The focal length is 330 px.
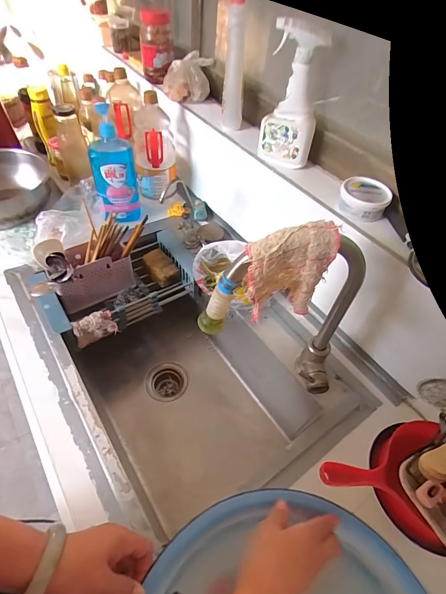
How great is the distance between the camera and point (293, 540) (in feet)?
1.108

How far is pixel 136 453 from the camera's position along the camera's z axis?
2.499 ft

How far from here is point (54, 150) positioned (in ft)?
3.344

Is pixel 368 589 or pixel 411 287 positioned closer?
pixel 368 589

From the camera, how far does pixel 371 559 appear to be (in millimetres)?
410

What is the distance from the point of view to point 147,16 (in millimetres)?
859

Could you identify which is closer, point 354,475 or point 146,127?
point 354,475

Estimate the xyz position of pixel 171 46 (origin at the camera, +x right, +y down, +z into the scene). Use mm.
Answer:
(-139, -684, 891)

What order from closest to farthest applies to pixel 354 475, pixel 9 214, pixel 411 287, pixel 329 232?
pixel 329 232
pixel 354 475
pixel 411 287
pixel 9 214

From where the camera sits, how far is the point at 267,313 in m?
0.767

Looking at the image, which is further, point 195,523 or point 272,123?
point 272,123

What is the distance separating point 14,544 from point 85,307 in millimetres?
598

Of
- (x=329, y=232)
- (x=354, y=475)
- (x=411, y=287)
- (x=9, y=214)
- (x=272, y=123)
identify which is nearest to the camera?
(x=329, y=232)

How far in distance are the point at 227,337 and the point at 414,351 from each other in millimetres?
460

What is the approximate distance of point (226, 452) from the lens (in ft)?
2.525

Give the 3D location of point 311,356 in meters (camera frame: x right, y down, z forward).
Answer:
(0.167, 0.113, 0.618)

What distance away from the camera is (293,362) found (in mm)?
681

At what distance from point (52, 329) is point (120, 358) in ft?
0.976

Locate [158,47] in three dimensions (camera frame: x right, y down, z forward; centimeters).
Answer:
(-17.3, -66.8, 87.4)

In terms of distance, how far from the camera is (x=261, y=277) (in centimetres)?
40.1

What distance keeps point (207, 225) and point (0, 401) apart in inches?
44.85

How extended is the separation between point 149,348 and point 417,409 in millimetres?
695

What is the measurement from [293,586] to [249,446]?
46.8cm
